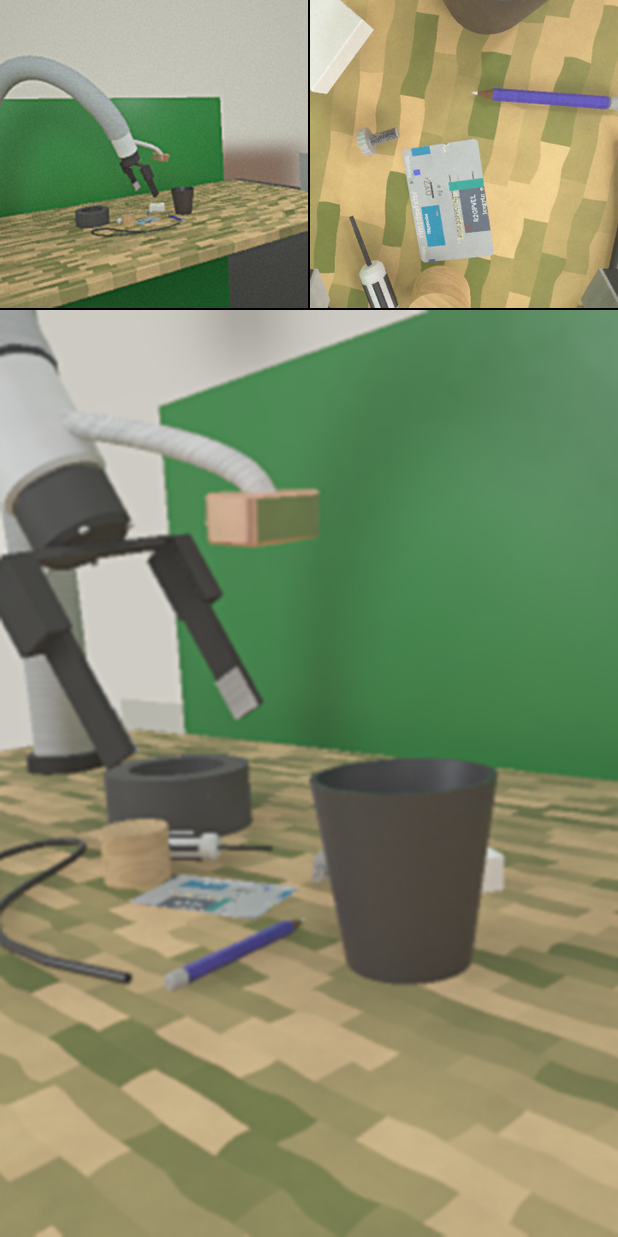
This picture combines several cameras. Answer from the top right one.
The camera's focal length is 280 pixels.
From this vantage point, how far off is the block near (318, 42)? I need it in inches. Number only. 6.6
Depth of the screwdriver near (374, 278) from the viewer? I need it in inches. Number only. 7.6
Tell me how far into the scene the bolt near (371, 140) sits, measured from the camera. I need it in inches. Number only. 7.3
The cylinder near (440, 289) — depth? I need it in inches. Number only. 7.1
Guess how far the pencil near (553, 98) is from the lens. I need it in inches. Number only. 7.3
